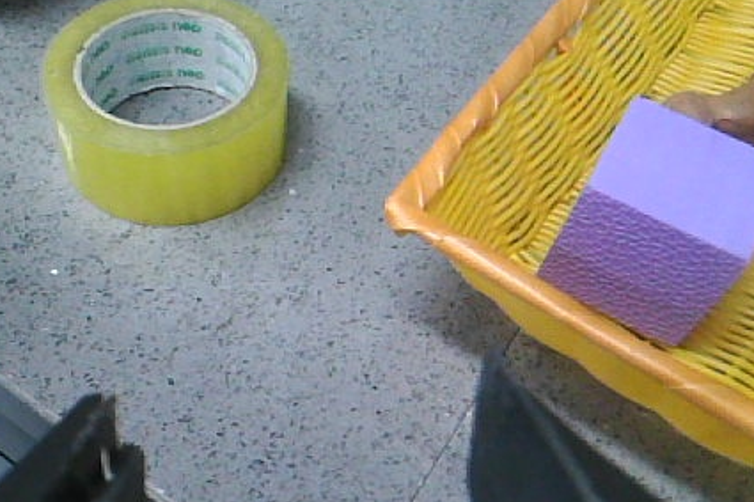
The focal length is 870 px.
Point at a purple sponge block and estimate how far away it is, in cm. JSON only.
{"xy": [662, 231], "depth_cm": 31.1}
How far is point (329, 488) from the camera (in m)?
0.321
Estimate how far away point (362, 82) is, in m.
0.461
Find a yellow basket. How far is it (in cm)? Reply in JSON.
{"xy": [669, 15], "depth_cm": 46.0}
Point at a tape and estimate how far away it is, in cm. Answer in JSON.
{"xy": [149, 41], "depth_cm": 43.1}
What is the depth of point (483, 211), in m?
0.352
